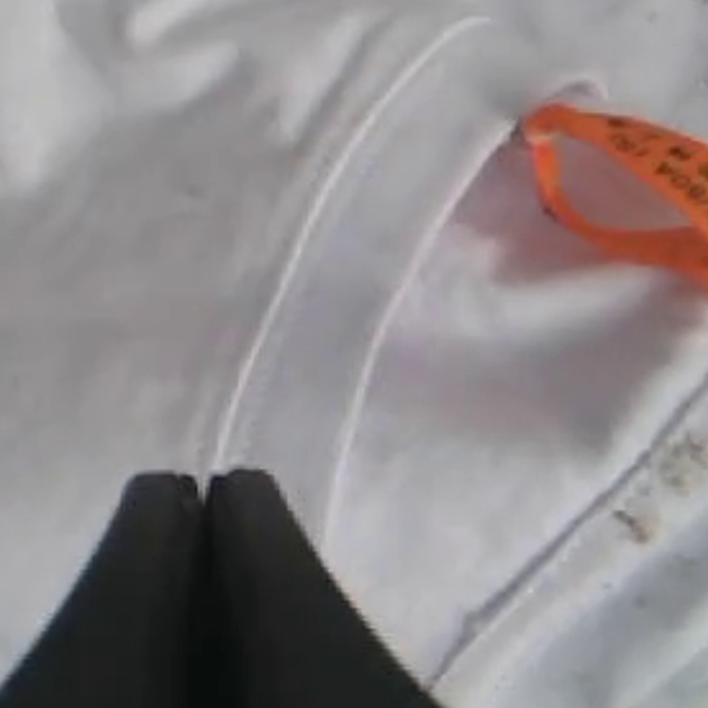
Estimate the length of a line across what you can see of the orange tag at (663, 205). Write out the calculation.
True span ≈ 2.1 cm
Edge pixels: (631, 259), (702, 143)
Span in the image = √((702 − 631)² + (259 − 143)²) = 136 px
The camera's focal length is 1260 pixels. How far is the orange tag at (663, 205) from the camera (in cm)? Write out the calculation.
Depth = focal length × true span ÷ span in the image = 1260 × 2.1 ÷ 136 = 19.5 cm
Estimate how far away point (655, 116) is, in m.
0.23
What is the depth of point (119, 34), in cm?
23.1
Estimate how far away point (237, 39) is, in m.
0.23
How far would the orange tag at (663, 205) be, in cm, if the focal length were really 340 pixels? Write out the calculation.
Depth = focal length × true span ÷ span in the image = 340 × 2.1 ÷ 136 = 5.2 cm
